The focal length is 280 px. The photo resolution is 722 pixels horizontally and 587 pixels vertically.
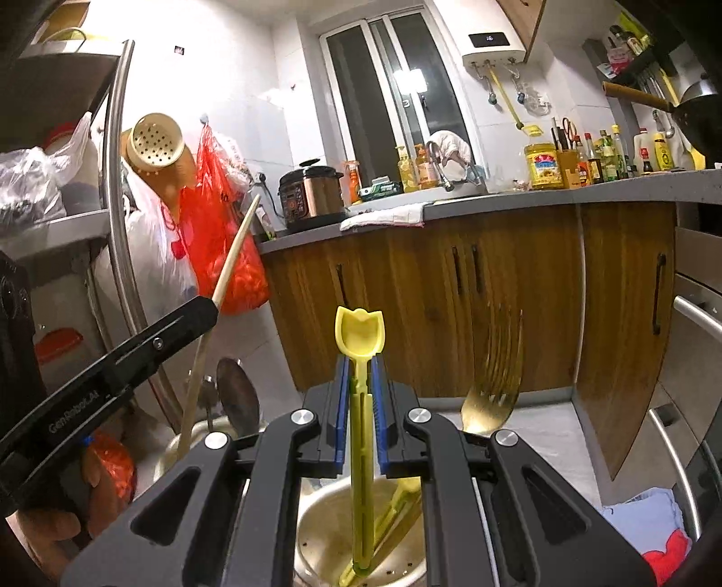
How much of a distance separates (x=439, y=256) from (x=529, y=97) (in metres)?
1.055

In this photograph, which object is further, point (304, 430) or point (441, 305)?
point (441, 305)

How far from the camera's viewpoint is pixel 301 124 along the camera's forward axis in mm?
1295

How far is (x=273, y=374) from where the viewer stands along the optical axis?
44.26 inches

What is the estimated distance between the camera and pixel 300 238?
3.218ft

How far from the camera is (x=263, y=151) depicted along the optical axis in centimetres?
116.3

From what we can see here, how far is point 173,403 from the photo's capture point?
0.365 metres

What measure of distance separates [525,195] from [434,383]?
0.721 metres

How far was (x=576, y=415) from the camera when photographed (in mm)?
725

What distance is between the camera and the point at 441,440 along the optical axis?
6.7 cm

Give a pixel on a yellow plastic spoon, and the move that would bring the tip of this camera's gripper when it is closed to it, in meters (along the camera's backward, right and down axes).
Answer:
(359, 334), offset (-0.005, 0.000, -0.018)

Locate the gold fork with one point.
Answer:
[494,388]

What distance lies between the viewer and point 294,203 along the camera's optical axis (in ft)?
3.443

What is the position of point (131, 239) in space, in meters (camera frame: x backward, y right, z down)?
(-0.393, -0.435, -0.110)

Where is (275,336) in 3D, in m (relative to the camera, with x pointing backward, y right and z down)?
(-1.162, -0.359, 0.172)

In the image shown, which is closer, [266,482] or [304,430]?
[266,482]

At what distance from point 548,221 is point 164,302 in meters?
1.085

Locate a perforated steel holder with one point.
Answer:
(325,537)

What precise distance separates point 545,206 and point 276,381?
1215 mm

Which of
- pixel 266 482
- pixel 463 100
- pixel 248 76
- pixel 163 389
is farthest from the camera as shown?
pixel 463 100
